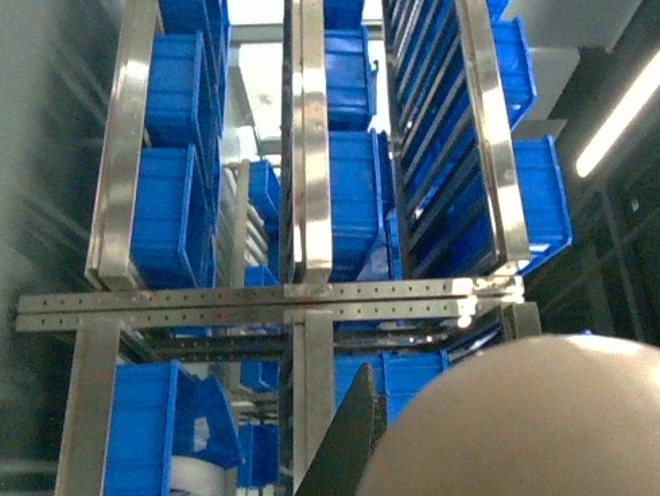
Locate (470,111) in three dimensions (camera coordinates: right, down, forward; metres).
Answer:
(0.456, -0.442, 1.726)

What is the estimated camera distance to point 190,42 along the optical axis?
5.933 ft

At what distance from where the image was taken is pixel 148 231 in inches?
60.67

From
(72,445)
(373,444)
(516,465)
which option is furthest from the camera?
(72,445)

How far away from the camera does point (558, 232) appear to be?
59.17 inches

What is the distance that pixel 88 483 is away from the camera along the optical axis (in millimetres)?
1271

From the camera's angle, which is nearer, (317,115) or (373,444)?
(373,444)

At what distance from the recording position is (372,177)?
62.18 inches

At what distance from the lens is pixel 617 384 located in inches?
2.53

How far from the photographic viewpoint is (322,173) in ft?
5.11

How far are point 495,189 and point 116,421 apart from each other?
1.17 meters

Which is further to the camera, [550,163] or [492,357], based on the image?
[550,163]

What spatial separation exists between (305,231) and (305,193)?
0.377 feet

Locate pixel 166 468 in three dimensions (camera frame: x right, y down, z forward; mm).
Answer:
(-384, 521, 1291)

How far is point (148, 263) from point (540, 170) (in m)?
1.18

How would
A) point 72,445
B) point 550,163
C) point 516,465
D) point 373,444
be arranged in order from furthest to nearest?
point 550,163, point 72,445, point 373,444, point 516,465

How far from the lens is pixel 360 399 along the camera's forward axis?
0.306 feet

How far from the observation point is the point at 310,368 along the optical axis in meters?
1.36

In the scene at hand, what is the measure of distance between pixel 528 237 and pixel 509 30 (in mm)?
794

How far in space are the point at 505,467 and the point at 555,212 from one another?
1603mm

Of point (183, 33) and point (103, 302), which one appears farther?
point (183, 33)

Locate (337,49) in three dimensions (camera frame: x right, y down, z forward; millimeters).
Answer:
(27, -649, 1775)

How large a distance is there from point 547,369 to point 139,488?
1418mm
